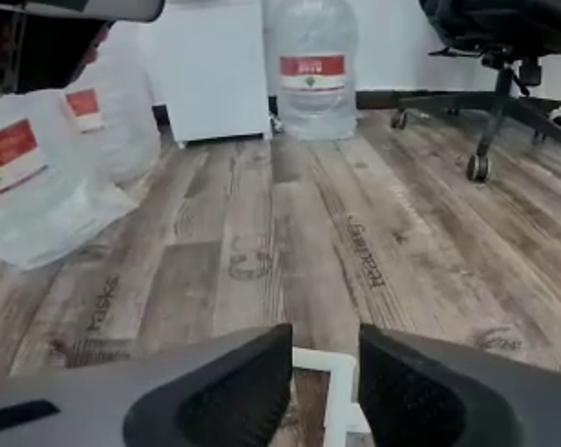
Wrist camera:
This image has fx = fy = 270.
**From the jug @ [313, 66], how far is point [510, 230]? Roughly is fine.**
63 centimeters

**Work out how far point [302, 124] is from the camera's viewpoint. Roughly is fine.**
79 centimeters

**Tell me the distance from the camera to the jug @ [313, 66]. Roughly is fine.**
68 centimeters

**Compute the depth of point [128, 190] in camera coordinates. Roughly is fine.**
63 centimeters

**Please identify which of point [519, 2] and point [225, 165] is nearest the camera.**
Point [519, 2]

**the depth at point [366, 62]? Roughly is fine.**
92 centimeters

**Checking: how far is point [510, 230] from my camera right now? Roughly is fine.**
40 centimeters

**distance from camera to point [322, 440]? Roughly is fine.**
23 centimeters

